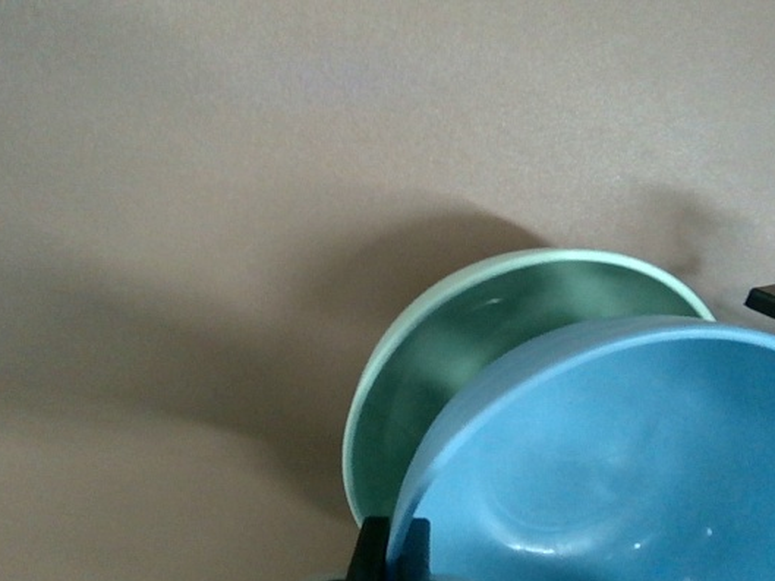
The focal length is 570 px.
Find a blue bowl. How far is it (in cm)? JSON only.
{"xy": [665, 476], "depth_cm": 19.3}
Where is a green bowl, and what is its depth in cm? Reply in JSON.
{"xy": [509, 299], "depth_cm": 21.0}
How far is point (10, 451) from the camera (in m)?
0.21
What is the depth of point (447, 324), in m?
0.21
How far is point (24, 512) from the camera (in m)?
0.22
